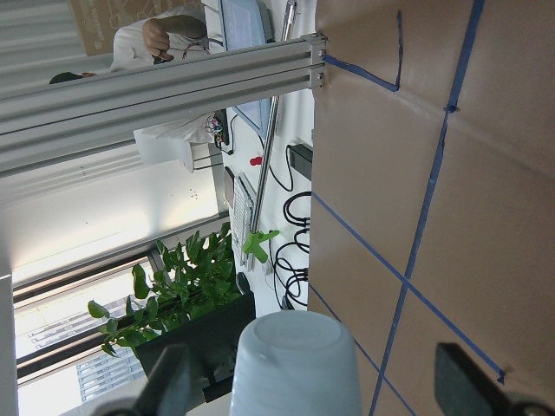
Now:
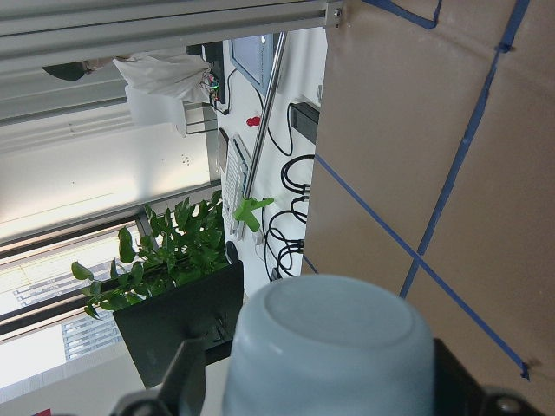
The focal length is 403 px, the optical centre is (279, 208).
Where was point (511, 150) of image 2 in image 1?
[466, 189]
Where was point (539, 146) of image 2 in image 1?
[487, 186]
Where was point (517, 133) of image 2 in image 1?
[469, 175]
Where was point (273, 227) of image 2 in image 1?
[280, 257]
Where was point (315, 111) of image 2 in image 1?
[310, 152]
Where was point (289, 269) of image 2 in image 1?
[297, 297]
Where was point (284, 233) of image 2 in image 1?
[290, 263]
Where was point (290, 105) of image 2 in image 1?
[287, 147]
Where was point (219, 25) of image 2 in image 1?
[221, 97]
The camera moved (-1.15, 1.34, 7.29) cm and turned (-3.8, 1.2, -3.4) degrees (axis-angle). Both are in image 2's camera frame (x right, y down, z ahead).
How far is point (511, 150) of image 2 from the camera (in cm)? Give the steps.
Same point in image 1: (466, 189)
Lens distortion: small
Corrected for the turn = (466, 189) rotated by (3.8, -1.2, 3.4) degrees = (458, 173)
Shift in x = 458 - 511 = -53 px
Pixels from centre = 458 - 279 = 179 px
Depth = (focal length * move right - pixels from centre * move ahead) / shift = (403 * (-1.15) - 179 * 7.29) / (-53) = (-463.45 - 1304.91) / (-53) = -1768.36 / (-53) = 33.4 cm
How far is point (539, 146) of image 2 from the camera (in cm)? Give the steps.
Same point in image 1: (487, 186)
Lens distortion: small
Corrected for the turn = (487, 186) rotated by (3.8, -1.2, 3.4) degrees = (479, 172)
Shift in x = 479 - 539 = -60 px
Pixels from centre = 479 - 279 = 200 px
Depth = (focal length * move right - pixels from centre * move ahead) / shift = (403 * (-1.15) - 200 * 7.29) / (-60) = (-463.45 - 1458) / (-60) = -1921.45 / (-60) = 32.0 cm
